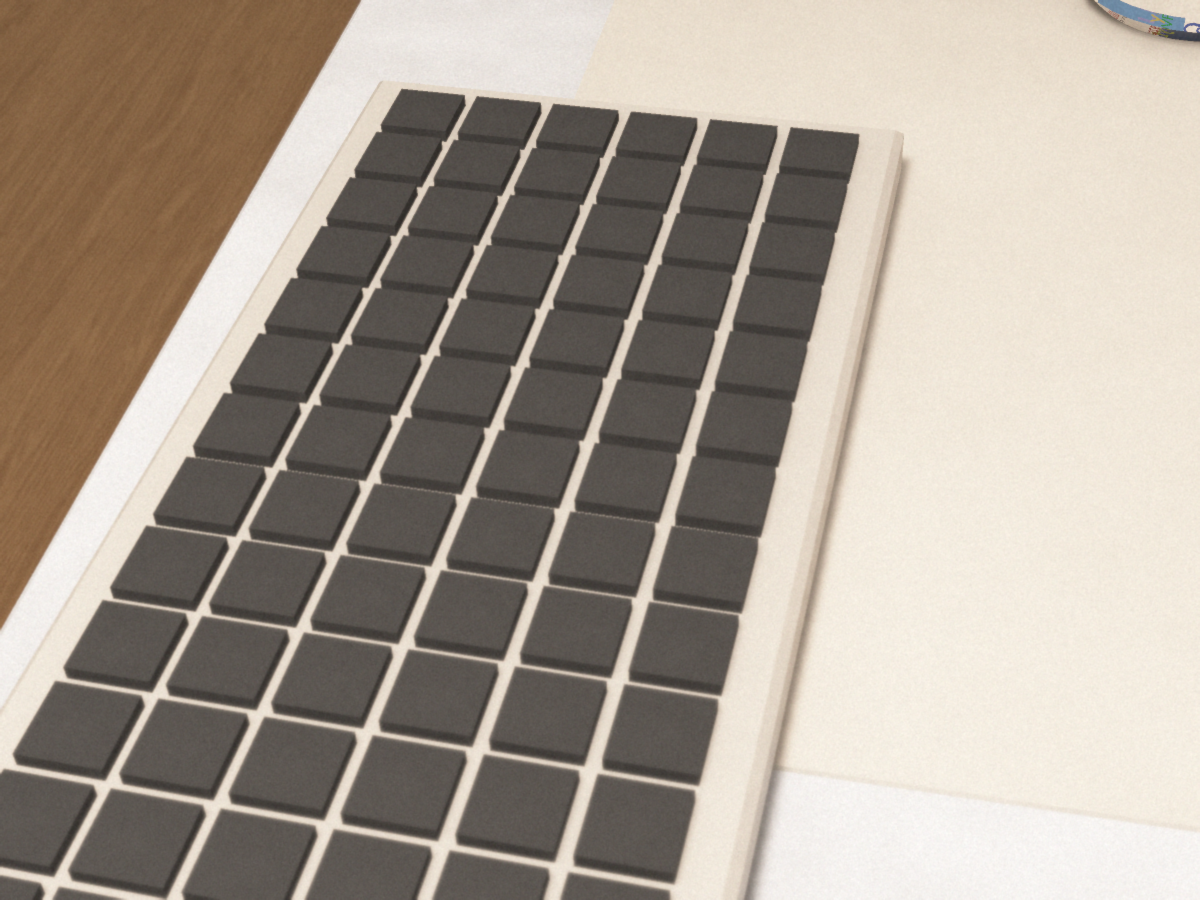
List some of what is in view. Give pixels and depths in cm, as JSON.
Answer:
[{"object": "keyboard", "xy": [472, 525], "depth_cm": 34.1}]

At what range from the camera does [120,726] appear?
31.0 cm

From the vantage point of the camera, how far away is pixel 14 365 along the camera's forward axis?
5.110 ft

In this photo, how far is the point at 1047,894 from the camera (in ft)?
0.99

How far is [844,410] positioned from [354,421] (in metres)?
0.10

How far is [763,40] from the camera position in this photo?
49.4cm

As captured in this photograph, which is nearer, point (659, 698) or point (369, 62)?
point (659, 698)

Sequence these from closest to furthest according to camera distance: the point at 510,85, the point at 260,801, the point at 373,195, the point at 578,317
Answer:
1. the point at 260,801
2. the point at 578,317
3. the point at 373,195
4. the point at 510,85

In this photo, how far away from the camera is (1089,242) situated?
0.42 meters

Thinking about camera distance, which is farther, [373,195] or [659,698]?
[373,195]

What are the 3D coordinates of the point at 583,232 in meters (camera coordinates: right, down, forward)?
(-0.004, -0.047, 0.406)

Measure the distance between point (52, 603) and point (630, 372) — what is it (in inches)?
4.73

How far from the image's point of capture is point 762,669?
1.040ft

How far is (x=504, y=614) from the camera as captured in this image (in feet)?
1.06

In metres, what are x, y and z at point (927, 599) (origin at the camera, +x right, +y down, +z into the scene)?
(0.061, 0.028, 0.346)

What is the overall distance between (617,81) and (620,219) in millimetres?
86

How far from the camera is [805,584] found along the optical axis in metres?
0.33

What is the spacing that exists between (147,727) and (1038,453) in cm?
18.1
